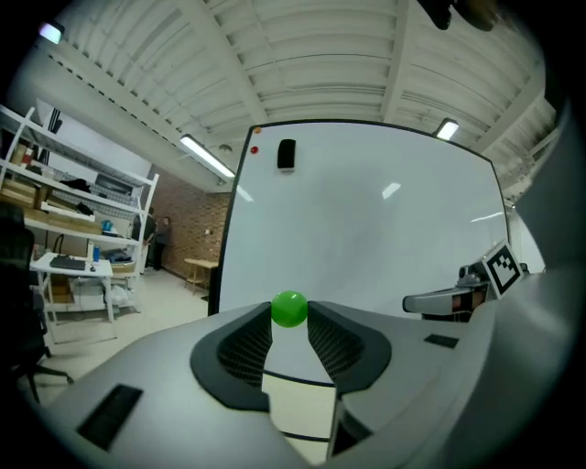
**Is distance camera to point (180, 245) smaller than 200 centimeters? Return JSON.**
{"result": false}

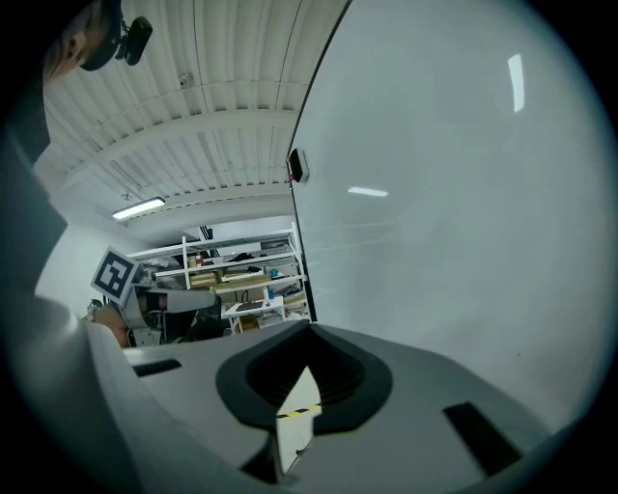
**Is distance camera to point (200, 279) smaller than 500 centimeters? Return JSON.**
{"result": true}

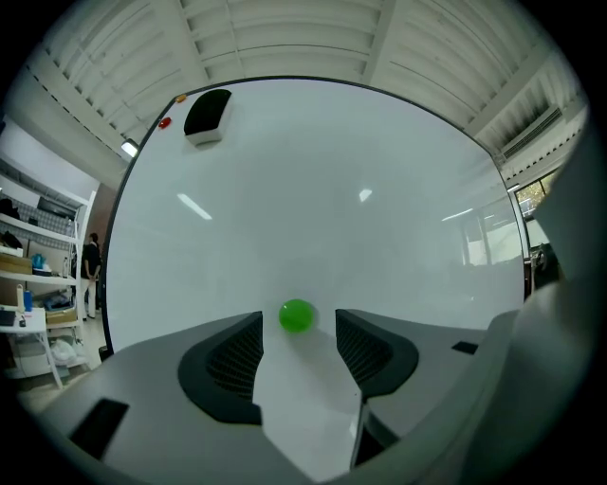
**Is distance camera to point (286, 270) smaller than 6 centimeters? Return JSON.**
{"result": false}

